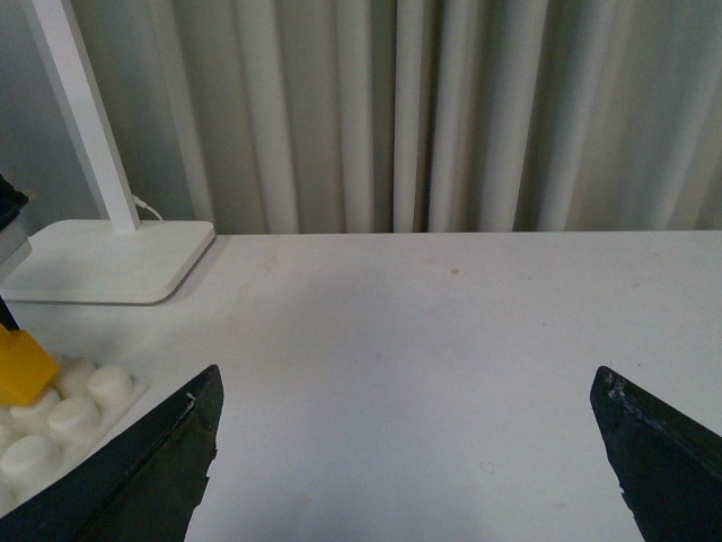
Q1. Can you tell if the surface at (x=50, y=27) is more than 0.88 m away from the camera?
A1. no

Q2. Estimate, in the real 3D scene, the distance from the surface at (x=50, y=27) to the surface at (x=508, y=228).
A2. ~0.549 m

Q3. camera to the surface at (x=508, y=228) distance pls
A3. ~0.600 m

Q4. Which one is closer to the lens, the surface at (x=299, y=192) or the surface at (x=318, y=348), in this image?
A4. the surface at (x=318, y=348)

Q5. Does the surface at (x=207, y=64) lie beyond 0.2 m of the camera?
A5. yes

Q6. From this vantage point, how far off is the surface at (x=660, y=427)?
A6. ~0.077 m

